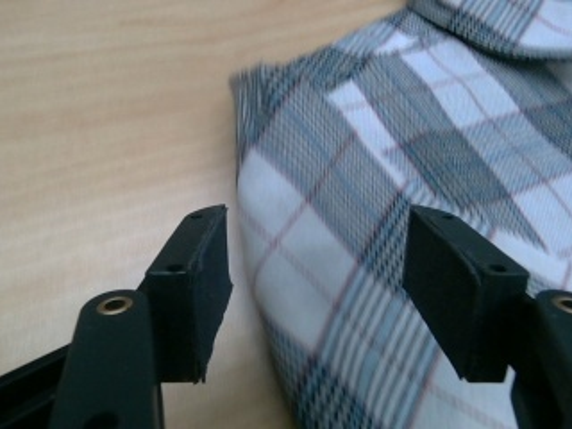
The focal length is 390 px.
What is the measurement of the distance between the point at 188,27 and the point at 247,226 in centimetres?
13.9

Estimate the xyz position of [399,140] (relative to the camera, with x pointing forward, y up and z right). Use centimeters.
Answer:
(17.0, 3.2, 4.9)

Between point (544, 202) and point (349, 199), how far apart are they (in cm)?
7.8

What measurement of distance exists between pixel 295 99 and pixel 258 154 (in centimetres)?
3.4

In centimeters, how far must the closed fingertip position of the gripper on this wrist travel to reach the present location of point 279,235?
2.8

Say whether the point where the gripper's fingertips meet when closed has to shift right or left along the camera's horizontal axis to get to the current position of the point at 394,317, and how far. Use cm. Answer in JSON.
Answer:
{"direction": "right", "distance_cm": 2.5}

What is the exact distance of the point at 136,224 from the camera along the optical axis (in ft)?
0.49

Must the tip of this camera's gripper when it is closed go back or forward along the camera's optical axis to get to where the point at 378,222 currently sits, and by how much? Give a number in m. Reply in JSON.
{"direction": "forward", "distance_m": 0.034}

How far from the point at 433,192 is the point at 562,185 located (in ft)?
0.18

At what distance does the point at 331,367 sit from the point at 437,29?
0.640ft

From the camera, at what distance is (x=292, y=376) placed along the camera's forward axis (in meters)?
0.12

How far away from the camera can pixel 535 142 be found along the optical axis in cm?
17.3

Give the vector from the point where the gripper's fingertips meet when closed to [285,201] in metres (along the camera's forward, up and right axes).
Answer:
(0.034, 0.013, -0.008)

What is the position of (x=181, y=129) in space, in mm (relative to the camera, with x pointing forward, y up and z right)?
(176, 39, -48)

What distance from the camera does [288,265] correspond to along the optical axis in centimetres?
13.4

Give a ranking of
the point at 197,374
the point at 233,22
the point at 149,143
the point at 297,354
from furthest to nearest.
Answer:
the point at 233,22
the point at 149,143
the point at 297,354
the point at 197,374

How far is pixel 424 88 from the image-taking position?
18.5 cm

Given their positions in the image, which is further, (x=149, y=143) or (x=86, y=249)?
(x=149, y=143)

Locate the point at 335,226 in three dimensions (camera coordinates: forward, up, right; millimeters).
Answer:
(145, -4, 18)

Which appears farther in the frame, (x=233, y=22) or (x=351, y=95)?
(x=233, y=22)

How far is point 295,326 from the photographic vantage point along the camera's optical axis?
12.5 cm

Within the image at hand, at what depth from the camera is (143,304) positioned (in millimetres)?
66

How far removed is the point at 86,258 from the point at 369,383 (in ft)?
0.35

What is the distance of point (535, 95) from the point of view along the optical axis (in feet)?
0.62

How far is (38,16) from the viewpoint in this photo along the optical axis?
0.21m

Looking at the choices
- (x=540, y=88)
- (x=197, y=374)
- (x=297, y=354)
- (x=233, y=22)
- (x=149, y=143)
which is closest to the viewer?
(x=197, y=374)

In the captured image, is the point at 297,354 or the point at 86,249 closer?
the point at 297,354
